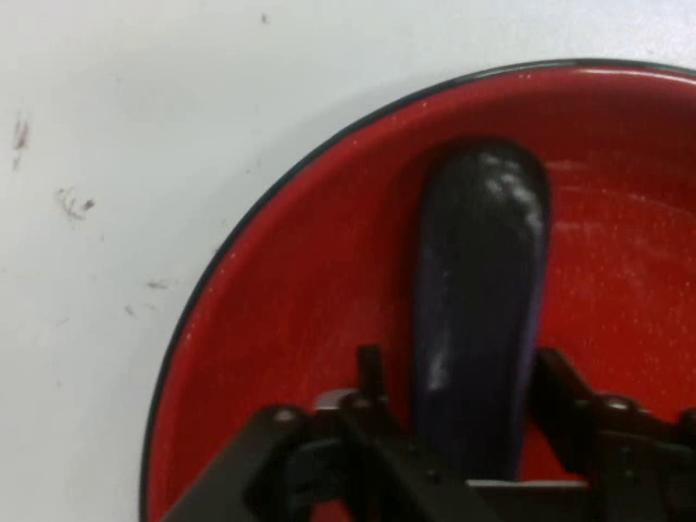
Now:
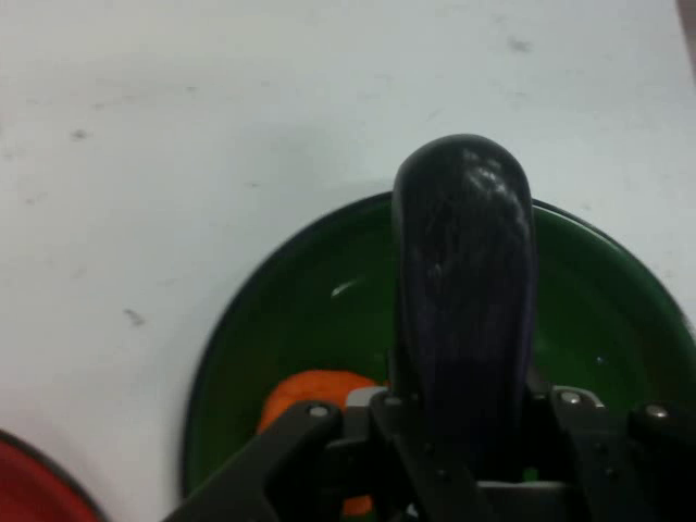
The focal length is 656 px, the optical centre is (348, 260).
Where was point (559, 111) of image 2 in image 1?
out of view
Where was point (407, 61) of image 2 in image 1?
out of view
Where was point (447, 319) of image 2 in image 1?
moved
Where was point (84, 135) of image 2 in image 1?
out of view
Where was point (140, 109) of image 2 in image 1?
out of view
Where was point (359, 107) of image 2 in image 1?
out of view
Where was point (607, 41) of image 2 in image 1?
out of view
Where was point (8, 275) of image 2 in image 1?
out of view
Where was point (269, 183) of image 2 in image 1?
out of view
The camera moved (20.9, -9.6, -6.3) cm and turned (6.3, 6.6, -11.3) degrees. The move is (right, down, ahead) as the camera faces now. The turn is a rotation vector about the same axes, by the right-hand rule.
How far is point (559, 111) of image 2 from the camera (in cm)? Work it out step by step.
Match in image 1: out of view, so can't triangulate
Estimated depth ≈ 34.3 cm
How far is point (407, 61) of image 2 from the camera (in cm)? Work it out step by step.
Match in image 1: out of view, so can't triangulate
Estimated depth ≈ 34.9 cm
